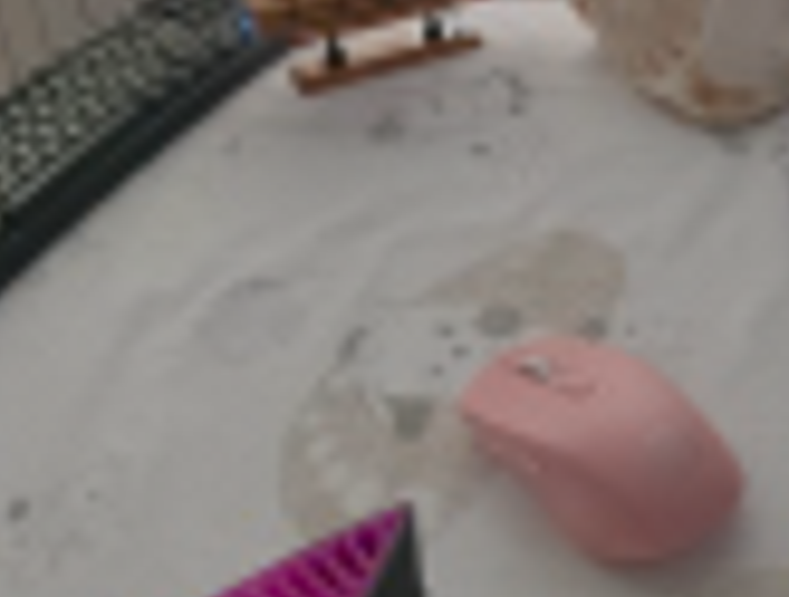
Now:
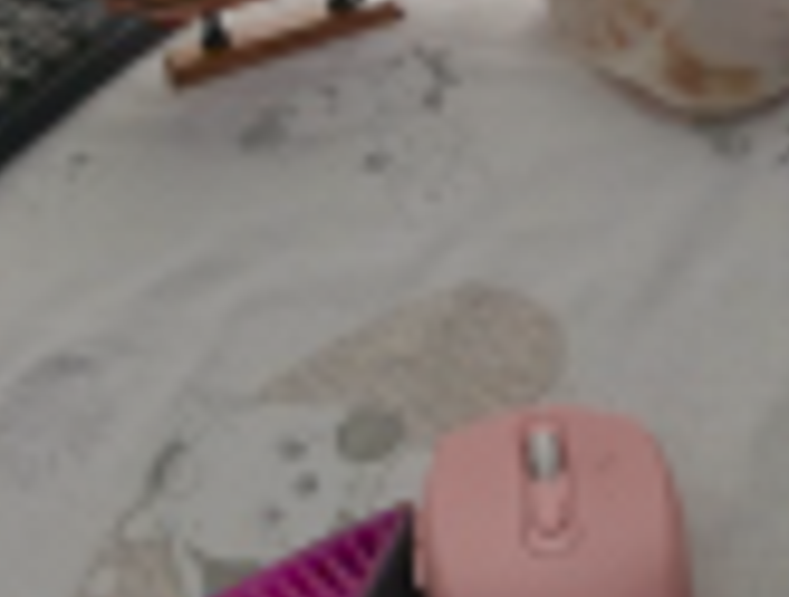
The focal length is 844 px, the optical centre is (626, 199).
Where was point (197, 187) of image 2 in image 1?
[342, 166]
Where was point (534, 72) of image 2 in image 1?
[590, 89]
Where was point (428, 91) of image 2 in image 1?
[511, 101]
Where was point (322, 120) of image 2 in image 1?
[432, 119]
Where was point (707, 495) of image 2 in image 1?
[724, 354]
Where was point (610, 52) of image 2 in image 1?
[647, 77]
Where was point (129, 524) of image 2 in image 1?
[330, 382]
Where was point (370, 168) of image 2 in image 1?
[476, 154]
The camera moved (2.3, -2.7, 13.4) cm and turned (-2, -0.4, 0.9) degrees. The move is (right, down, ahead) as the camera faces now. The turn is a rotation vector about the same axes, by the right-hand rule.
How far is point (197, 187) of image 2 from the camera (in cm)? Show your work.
In image 1: (342, 166)
Lens distortion: too large to triangulate
Depth by eye ≈ 32.0 cm
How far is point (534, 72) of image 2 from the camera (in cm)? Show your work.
In image 1: (590, 89)
Lens distortion: small
With the camera's turn undone = (590, 89) rotated by (2, 0.4, -0.9) degrees = (594, 59)
Parallax in x = 594 − 534 = 60 px
Pixels from centre = 594 − 626 = -32 px
Depth = (focal length × move right − pixels from centre × move ahead) / parallax = (844 × 2.3 − (-32) × 13.4) / 60 = (1941.2 − (-428.8)) / 60 = 2370 / 60 = 39.5 cm
